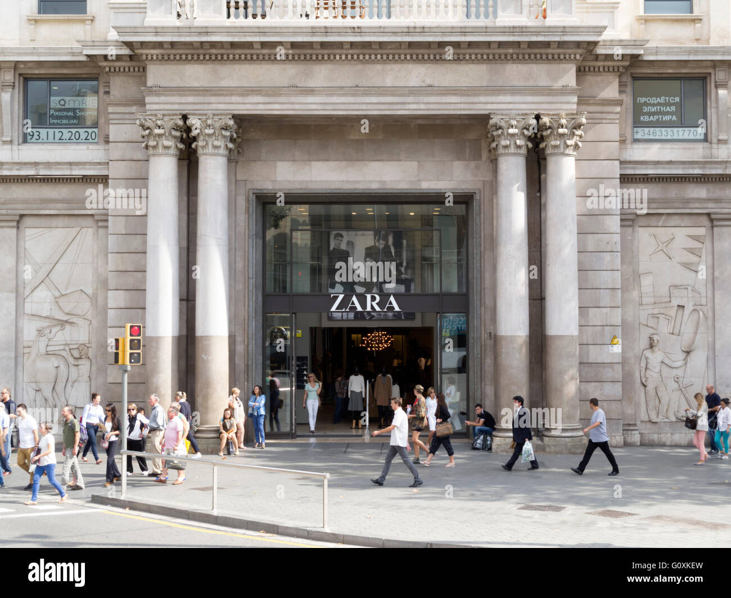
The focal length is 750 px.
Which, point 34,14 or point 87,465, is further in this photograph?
point 34,14

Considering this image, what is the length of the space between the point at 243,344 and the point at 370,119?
24.5ft

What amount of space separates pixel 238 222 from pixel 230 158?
1874 millimetres

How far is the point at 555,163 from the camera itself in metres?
20.7

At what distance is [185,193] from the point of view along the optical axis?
21.9 m

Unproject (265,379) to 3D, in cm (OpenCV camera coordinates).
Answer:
(-305, 247, 2280)

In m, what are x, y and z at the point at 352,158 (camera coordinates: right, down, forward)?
(-0.39, -4.18, 22.14)

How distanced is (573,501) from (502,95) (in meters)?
11.5

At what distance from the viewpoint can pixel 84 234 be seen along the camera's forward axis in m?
22.6

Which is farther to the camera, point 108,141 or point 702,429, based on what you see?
point 108,141

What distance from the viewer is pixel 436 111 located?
67.6ft

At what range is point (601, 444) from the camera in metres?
16.5

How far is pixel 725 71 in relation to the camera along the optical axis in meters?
22.5

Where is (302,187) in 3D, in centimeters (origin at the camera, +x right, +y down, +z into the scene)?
(-189, -333, 2223)

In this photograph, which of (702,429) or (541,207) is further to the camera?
(541,207)

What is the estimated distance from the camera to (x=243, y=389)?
2178cm

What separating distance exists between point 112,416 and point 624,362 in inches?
570

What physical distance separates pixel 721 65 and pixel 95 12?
62.0 ft

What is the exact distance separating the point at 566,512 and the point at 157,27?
15.6m

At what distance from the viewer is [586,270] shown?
2158 cm

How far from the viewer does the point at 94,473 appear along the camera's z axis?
17578 mm
